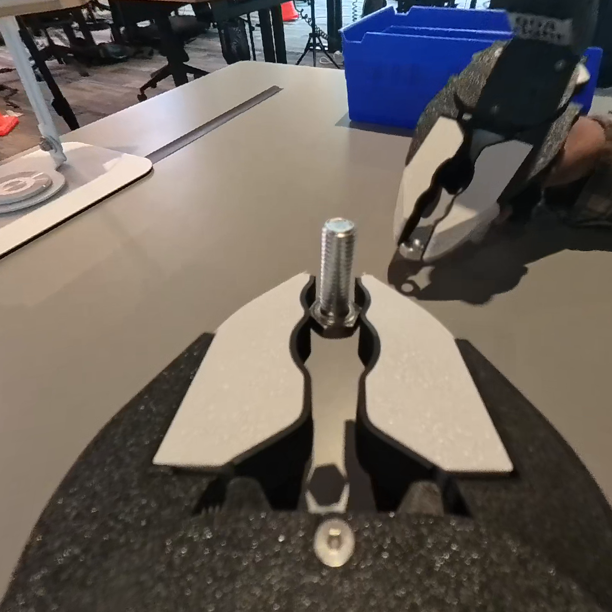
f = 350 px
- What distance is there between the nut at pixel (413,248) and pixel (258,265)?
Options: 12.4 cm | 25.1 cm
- 12.4 cm
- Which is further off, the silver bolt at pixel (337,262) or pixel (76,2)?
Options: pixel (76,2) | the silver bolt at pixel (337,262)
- pixel (76,2)
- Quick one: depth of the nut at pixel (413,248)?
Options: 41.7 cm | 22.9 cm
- 22.9 cm
